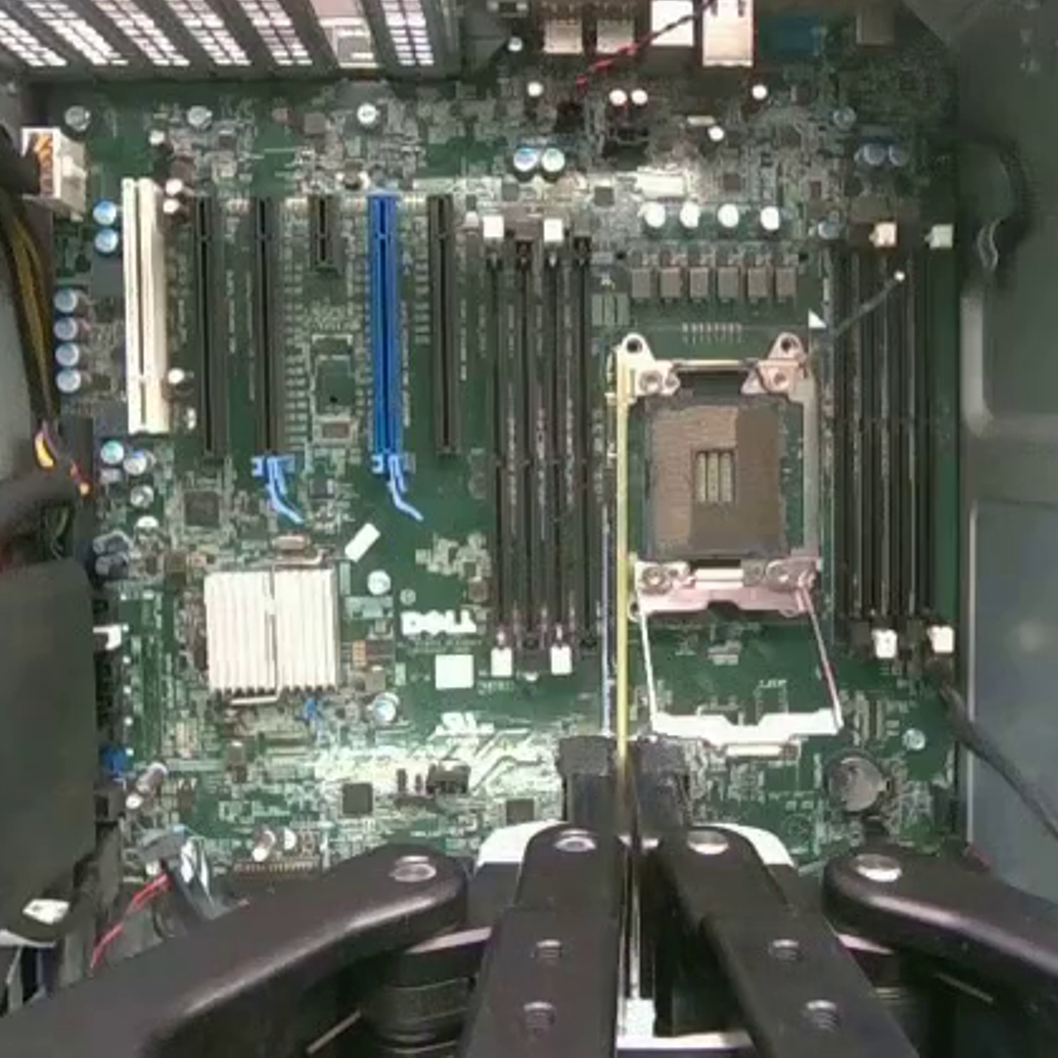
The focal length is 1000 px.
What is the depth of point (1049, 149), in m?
0.305
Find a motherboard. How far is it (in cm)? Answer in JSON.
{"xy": [517, 396], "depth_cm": 35.2}
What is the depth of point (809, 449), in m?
0.360
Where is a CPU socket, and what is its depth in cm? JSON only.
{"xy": [731, 426], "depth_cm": 35.8}
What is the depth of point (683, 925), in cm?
9.6
